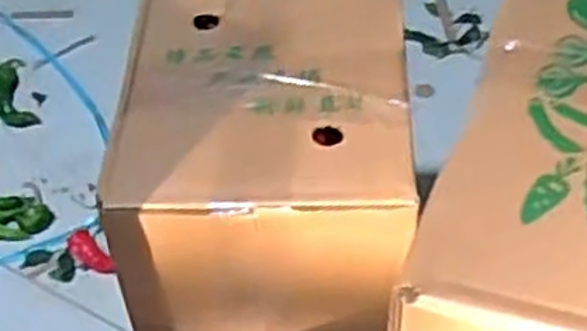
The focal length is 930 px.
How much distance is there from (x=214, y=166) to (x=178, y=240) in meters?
0.048

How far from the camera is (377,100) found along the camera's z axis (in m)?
0.569

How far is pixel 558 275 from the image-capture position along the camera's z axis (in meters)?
0.378

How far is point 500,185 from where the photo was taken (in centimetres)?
41.5

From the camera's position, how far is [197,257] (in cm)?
54.3

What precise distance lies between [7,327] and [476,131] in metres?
0.540

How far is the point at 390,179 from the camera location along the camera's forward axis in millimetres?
531

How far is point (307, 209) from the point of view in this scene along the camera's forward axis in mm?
514

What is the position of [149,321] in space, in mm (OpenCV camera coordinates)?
(-94, 102, 600)

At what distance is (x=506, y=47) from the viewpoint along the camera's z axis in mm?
484

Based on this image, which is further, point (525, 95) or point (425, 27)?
point (425, 27)

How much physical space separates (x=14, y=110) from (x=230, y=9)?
0.465 m

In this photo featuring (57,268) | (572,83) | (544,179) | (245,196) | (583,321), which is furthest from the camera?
(57,268)

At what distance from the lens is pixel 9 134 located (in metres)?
1.008

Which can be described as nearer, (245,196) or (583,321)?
(583,321)

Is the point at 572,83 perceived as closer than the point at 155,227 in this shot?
Yes

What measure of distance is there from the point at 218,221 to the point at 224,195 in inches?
0.62

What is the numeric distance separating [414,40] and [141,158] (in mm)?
606

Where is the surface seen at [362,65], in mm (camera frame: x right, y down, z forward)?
(44, -63, 593)

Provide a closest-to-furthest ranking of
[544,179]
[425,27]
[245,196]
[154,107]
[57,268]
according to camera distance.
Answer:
[544,179], [245,196], [154,107], [57,268], [425,27]

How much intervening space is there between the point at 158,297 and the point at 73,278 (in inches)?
12.31

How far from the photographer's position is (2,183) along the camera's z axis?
3.145 ft
